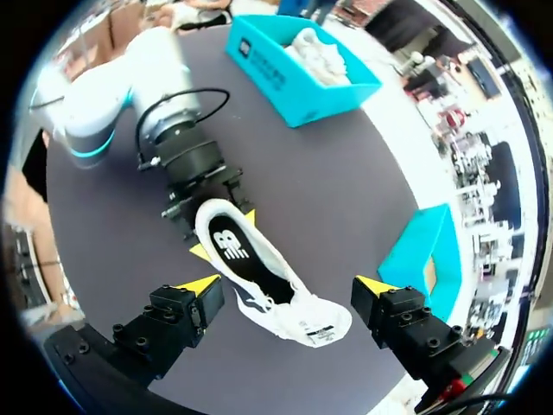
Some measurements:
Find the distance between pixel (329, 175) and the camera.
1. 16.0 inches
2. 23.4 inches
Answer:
1
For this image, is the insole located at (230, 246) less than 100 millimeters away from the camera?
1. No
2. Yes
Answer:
1
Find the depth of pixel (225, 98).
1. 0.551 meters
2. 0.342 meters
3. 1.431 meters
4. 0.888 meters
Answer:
2
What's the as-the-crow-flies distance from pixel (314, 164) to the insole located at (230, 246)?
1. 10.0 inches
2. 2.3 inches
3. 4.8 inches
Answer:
1
